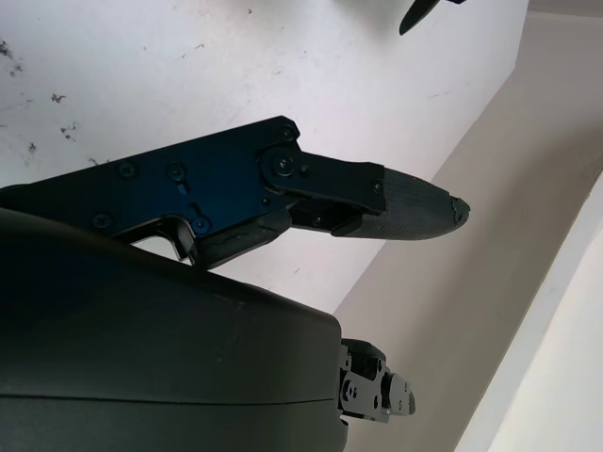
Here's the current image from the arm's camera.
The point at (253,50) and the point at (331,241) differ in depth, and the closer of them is the point at (253,50).
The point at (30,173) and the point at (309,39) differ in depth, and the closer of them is the point at (30,173).
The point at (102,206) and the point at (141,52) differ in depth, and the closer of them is the point at (102,206).
